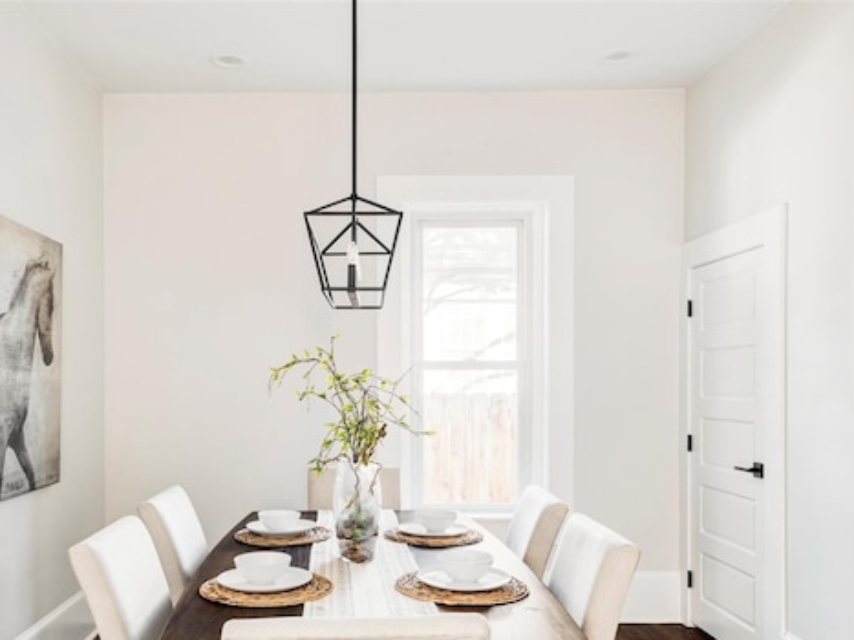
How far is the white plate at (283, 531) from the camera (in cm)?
260.5
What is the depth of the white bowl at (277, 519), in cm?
261.5
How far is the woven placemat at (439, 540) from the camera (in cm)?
249.6
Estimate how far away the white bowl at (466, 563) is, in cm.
188.2
